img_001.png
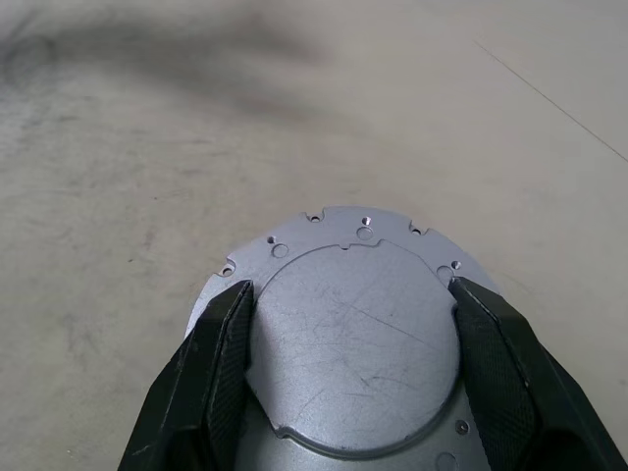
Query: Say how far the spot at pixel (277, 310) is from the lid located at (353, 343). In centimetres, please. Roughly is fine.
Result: 2 centimetres
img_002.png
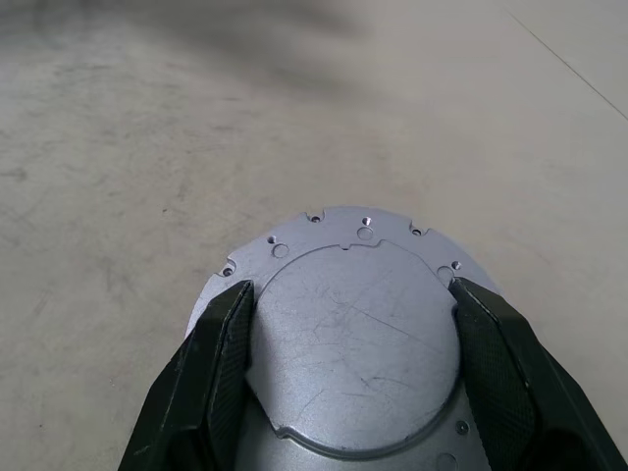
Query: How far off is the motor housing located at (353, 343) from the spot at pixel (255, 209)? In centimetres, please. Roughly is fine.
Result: 7 centimetres
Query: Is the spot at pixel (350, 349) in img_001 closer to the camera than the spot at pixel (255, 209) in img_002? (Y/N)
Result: Y
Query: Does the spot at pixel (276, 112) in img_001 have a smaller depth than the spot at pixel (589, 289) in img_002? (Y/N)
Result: N
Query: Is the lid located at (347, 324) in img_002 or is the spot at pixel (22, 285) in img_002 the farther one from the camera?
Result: The spot at pixel (22, 285) in img_002
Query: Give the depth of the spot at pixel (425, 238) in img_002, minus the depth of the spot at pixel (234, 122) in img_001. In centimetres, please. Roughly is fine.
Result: -7 centimetres
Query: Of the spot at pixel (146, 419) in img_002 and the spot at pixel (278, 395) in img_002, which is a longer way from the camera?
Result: The spot at pixel (278, 395) in img_002
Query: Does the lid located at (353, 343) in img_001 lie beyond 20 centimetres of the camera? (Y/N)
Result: N
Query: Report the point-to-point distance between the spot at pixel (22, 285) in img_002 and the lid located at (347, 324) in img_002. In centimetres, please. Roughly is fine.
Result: 10 centimetres
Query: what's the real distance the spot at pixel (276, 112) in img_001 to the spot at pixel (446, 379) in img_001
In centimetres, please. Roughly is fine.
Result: 14 centimetres
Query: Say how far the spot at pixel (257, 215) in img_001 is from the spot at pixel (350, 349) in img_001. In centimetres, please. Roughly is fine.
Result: 7 centimetres
